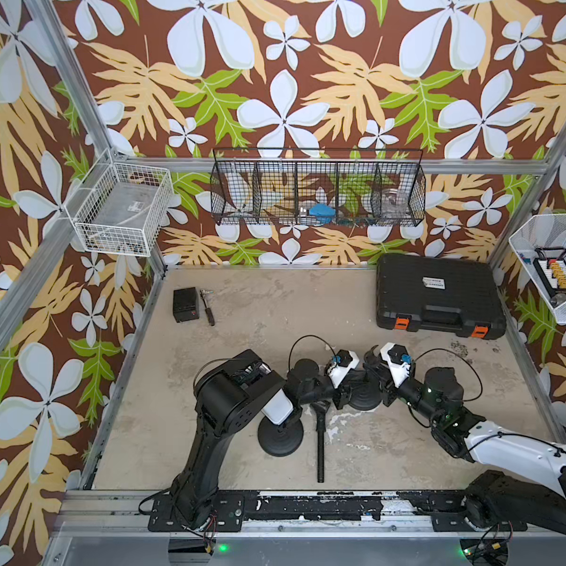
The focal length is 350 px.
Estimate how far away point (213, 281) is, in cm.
119.1
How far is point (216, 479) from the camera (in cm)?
65.4
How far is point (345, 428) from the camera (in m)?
0.878
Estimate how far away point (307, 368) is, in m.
0.776
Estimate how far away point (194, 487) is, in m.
0.623
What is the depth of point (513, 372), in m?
0.980
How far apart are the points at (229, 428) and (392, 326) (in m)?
0.642
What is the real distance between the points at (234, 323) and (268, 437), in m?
0.382
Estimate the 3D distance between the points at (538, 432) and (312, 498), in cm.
59.2
